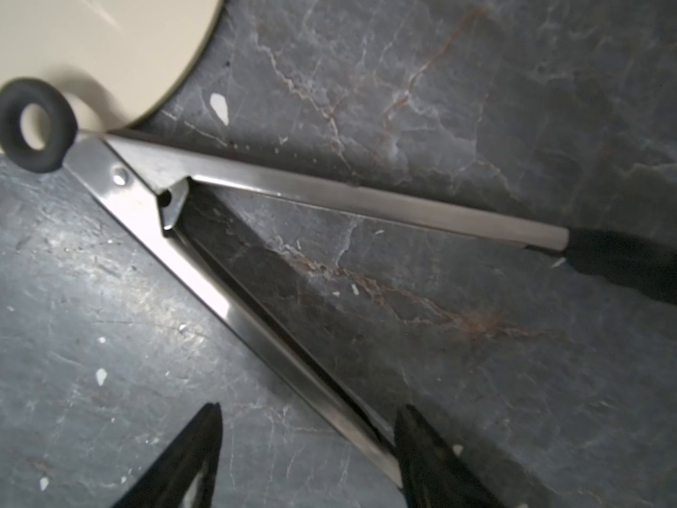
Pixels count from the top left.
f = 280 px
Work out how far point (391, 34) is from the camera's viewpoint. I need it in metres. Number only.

0.091

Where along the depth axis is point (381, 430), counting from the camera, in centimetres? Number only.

12.3

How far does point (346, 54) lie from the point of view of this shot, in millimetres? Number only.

91

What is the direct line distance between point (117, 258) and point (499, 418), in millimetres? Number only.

164

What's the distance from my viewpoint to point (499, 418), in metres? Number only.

0.129

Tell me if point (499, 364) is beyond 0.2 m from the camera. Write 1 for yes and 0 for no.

0

